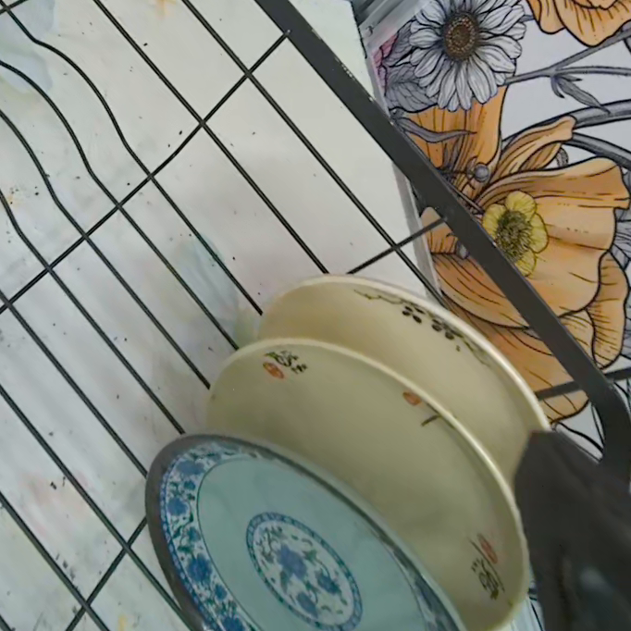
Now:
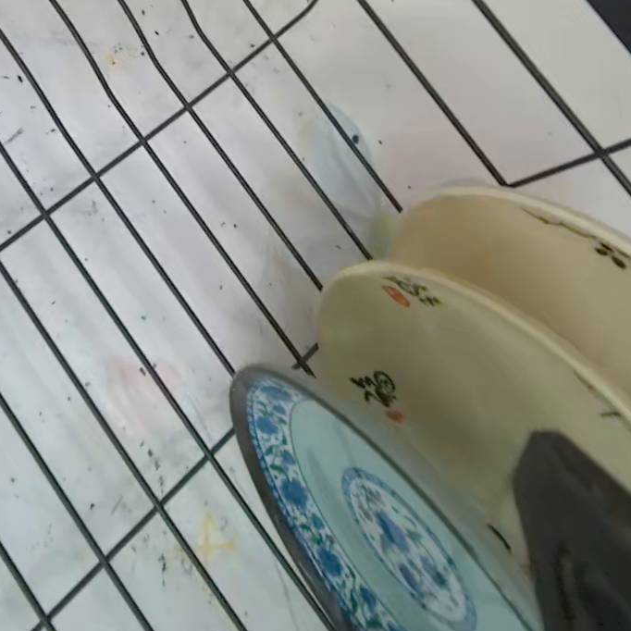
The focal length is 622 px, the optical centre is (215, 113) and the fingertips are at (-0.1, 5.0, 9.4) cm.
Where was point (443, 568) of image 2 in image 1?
[335, 573]
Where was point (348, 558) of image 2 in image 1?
[248, 616]
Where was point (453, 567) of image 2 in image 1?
[343, 567]
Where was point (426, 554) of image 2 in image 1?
[321, 568]
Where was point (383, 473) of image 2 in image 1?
[291, 504]
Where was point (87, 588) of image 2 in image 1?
out of view
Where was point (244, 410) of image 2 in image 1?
[158, 494]
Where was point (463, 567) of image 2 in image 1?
[357, 562]
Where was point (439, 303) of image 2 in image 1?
[306, 367]
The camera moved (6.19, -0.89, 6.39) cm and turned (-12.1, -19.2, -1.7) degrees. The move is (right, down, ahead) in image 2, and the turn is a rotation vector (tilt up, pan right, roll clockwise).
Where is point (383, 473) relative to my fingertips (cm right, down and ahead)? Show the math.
In image 1: (291, 504)
Lens distortion: small
Without the rotation = (291, 504) rotated by (12.1, 19.2, 1.7) degrees = (490, 371)
Parallax in x = 490 - 383 = 107 px
Pixels from centre = 490 - 215 = 275 px
Depth = (focal length * move right - pixels from centre * move ahead) / parallax = (622 * 6.19 - 275 * 6.39) / 107 = (3850.18 - 1757.25) / 107 = 2092.93 / 107 = 19.6 cm
Right of the camera ~ 5.3 cm
Down from the camera ~ 10.6 cm
Offset = (right, down, depth) - fingertips = (5.3, 10.6, 19.6) - (-0.1, 5.0, 9.4) = (5.4, 5.6, 10.2) cm
Would the fingertips close on that exact spot? no
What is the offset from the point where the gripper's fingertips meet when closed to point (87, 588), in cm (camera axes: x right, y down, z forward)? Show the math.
In image 1: out of view, so can't triangulate
Depth by eye ~ 25.3 cm
Right of the camera ~ -5.2 cm
Down from the camera ~ 18.0 cm
Offset = (right, down, depth) - fingertips = (-5.2, 18.0, 25.3) - (-0.1, 5.0, 9.4) = (-5.1, 13.0, 15.9) cm
Would the fingertips close on that exact spot? no
